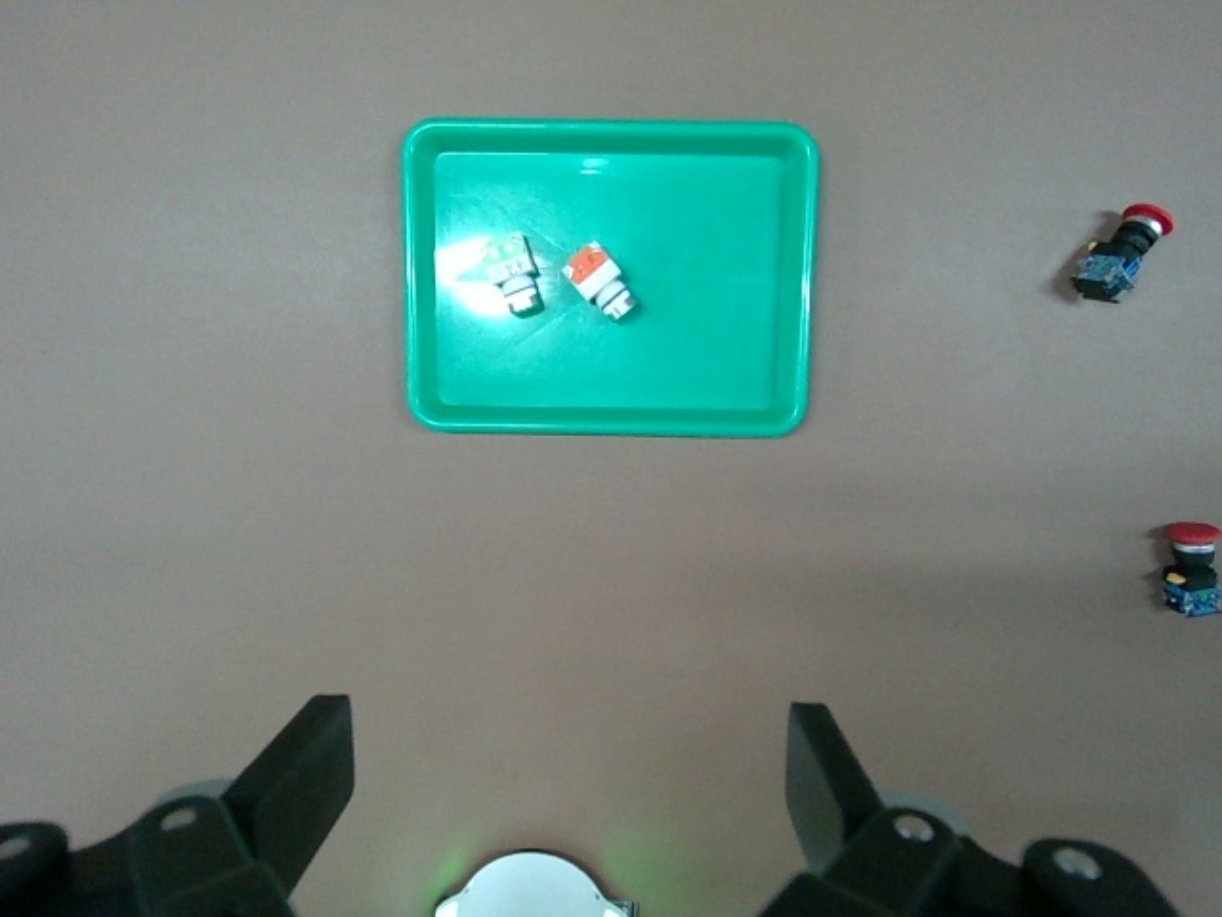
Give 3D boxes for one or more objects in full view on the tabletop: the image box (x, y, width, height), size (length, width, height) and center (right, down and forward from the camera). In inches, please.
1. green plastic tray: [403, 118, 416, 319], [13.2, 9.9, 0.8], [-0.1, -5.8, 24.5] in

